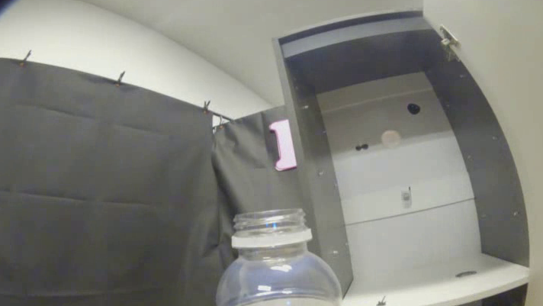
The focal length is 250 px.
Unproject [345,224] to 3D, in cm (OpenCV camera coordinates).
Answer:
(19.2, 20.6, 58.4)

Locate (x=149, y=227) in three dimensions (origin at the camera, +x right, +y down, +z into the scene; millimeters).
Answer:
(-499, 323, 858)

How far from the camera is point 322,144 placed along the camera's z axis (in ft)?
1.923

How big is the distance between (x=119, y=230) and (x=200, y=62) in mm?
2094

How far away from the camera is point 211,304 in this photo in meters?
0.835

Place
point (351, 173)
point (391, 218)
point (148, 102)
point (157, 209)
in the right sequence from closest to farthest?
point (391, 218) < point (351, 173) < point (157, 209) < point (148, 102)

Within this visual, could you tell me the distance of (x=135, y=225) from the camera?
0.815 m

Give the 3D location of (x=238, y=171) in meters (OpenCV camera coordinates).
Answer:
(-0.172, 0.105, 1.251)

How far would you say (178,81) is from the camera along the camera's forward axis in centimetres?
189.4

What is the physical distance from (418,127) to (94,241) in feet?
3.718

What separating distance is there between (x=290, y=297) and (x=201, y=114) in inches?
59.95

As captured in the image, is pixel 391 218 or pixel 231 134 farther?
pixel 231 134

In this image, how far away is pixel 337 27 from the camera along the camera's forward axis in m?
0.518

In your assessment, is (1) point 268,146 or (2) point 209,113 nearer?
(1) point 268,146

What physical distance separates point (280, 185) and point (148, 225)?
2.059 ft

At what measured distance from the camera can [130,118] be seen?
103.3 cm

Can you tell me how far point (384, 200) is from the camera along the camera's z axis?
57.0 cm

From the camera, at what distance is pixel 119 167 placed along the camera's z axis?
882 mm

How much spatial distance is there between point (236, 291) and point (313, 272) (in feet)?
0.118

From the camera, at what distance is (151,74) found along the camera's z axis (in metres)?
1.635

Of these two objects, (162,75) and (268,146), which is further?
(162,75)

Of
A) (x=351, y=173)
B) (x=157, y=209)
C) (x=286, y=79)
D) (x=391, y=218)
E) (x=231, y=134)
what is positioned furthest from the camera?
(x=231, y=134)

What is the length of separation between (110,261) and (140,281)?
5.92 inches
